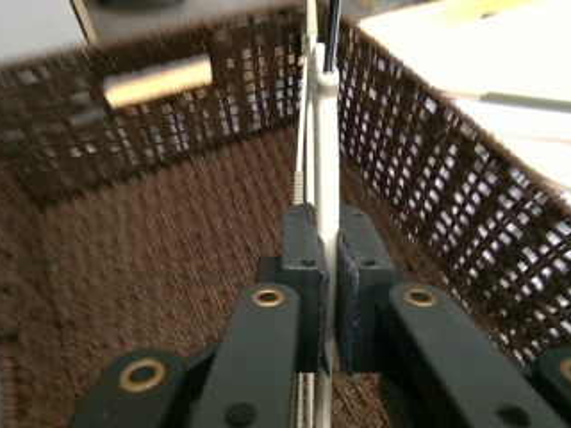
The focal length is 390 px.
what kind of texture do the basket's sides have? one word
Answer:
Woven
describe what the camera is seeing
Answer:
A dark two-fingered gripper is holding thin, mostly pale sticks upright over a brown woven basket.
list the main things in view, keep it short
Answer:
gripper fingers, thin pale sticks, brown basket
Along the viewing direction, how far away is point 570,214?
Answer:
Roughly 0.179 m.
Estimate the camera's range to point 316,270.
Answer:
Roughly 0.081 m.
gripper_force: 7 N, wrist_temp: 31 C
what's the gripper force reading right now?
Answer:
7 N
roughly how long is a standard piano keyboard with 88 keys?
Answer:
A standard 88-key piano keyboard is about 1.2 metres long.
